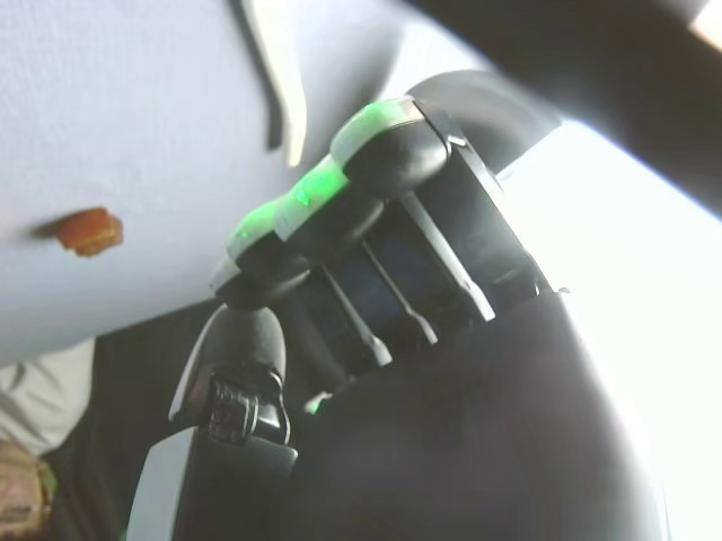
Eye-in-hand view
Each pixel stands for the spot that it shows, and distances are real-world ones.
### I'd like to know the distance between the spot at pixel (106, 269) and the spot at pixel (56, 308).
around 4.0 in

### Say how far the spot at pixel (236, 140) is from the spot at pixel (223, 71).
around 3.2 in

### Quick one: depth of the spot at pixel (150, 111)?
around 9.7 in

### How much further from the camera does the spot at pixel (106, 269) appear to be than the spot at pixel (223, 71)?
around 7.1 in

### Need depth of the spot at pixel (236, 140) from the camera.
around 12.6 in

